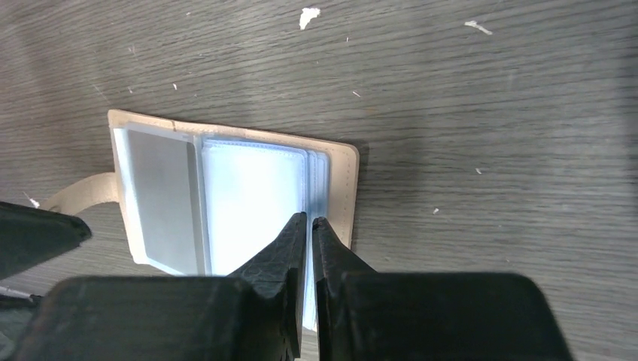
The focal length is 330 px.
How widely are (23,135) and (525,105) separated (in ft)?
1.05

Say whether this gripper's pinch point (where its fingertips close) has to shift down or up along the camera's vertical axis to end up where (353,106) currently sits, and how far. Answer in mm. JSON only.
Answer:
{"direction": "up", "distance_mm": 51}

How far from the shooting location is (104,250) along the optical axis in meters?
0.25

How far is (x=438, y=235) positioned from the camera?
5.48 inches

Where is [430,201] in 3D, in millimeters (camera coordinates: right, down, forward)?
(48, 7, 136)

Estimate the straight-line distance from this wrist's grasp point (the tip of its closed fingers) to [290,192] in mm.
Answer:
18

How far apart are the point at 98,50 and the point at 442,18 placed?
185 mm

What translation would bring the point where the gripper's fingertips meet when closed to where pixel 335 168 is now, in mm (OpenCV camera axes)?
(12, -25, -3)

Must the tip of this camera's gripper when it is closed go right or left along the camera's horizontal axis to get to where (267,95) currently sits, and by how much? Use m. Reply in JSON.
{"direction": "left", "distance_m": 0.019}

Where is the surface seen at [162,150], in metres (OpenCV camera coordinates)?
(-0.087, -0.019, 0.184)

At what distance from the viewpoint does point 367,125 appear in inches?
5.38

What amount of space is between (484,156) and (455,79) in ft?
0.10

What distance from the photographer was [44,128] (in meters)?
0.23

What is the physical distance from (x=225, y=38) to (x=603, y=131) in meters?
0.15

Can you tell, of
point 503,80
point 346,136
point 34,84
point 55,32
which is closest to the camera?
point 503,80

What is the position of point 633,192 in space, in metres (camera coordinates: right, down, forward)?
(0.106, 0.003, 0.108)

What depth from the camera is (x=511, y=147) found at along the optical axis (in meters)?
0.12

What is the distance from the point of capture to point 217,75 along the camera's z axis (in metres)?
0.16

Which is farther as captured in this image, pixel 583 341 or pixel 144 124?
pixel 144 124

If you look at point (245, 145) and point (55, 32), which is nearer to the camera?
point (245, 145)

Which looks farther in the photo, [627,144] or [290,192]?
[290,192]

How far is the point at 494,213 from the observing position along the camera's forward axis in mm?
127

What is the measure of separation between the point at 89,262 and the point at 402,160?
0.865 ft

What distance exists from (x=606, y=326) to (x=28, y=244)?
24.9cm

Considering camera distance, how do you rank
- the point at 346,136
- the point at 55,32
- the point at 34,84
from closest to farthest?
the point at 346,136 < the point at 55,32 < the point at 34,84

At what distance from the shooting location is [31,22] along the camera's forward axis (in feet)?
0.66

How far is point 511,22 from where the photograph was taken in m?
0.11
